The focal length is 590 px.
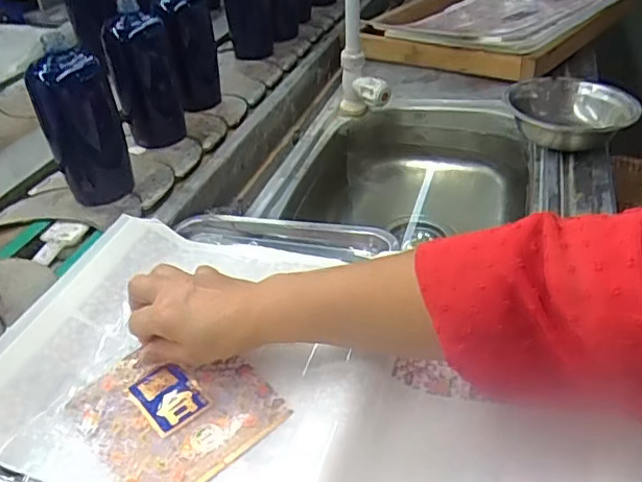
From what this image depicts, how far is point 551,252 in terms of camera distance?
13.08 inches

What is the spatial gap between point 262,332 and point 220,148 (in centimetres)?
41.2

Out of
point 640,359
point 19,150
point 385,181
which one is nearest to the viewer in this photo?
point 640,359

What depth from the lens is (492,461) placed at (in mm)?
405

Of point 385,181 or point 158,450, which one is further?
point 385,181

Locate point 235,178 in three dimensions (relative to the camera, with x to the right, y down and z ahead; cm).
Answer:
(-11.8, -8.6, 81.2)

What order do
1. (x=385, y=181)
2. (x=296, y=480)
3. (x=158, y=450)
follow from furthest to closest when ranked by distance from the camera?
1. (x=385, y=181)
2. (x=158, y=450)
3. (x=296, y=480)

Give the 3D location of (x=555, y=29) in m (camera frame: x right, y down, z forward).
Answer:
(0.388, -0.350, 0.969)

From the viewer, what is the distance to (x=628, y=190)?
3.739 feet

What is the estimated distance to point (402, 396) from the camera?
0.447 metres

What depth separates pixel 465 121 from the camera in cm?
90.5

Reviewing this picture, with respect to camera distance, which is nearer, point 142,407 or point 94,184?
point 142,407

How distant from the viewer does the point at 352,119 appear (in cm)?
91.5

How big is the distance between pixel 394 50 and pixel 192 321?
0.793 m

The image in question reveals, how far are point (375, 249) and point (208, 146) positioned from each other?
13.51 inches

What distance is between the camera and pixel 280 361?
0.486m

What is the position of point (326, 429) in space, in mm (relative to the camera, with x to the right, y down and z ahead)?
(4, 134, 416)

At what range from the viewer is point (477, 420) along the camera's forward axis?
435mm

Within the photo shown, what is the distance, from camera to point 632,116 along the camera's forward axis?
71.1cm

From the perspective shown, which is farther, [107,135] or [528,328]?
[107,135]

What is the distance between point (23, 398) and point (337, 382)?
250 mm

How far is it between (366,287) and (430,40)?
0.769 meters

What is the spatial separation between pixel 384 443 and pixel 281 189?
1.375ft
